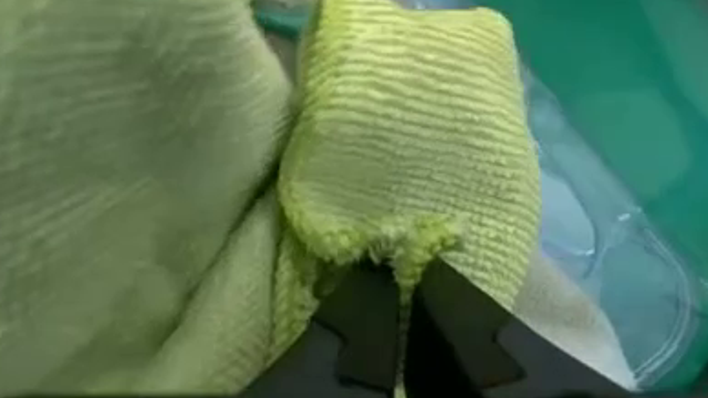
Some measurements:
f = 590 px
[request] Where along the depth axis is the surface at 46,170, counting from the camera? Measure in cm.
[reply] The estimated depth of the surface at 46,170 from the camera is 6.9 cm.
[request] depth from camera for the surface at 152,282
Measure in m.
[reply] Seen from the camera, the surface at 152,282 lies at a depth of 0.098 m.
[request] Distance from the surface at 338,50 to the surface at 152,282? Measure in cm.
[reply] The distance from the surface at 152,282 to the surface at 338,50 is 5.1 cm.
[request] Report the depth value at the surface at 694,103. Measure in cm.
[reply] The distance from the camera to the surface at 694,103 is 19.4 cm.
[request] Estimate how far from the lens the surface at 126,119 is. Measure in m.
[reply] The surface at 126,119 sits 0.077 m from the camera.
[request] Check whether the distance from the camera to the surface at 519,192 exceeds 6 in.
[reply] No
